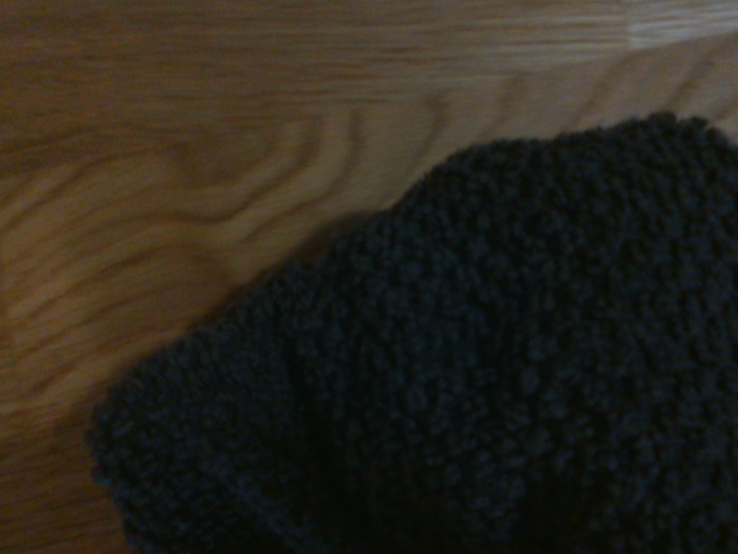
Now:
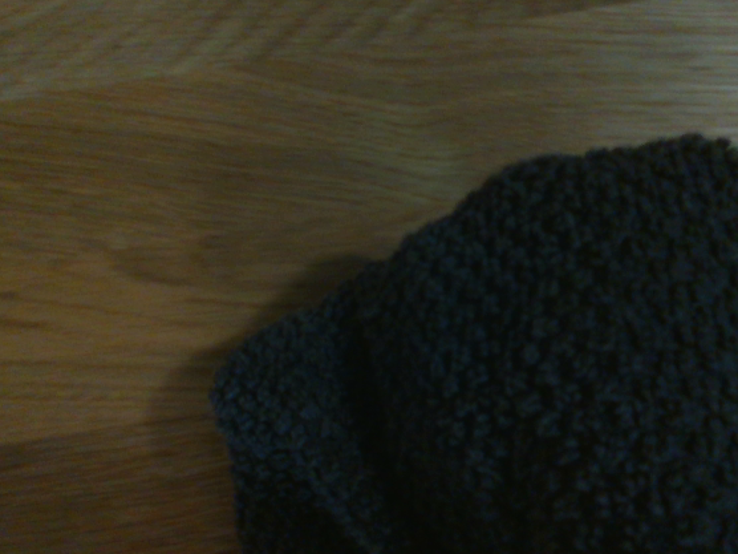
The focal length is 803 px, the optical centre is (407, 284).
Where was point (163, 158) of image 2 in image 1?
out of view
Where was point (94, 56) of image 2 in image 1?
out of view
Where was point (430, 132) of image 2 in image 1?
out of view
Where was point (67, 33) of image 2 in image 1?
out of view
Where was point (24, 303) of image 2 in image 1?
out of view
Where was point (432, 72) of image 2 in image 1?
out of view
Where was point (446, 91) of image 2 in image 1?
out of view
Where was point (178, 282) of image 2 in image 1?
out of view
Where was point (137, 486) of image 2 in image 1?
out of view
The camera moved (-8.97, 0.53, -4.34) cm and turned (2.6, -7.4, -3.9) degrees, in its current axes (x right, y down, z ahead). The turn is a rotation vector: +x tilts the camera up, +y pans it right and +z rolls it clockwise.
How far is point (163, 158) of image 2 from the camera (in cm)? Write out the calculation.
In image 1: out of view, so can't triangulate
Estimated depth ≈ 24.3 cm
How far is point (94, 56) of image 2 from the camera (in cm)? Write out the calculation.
In image 1: out of view, so can't triangulate
Estimated depth ≈ 24.8 cm
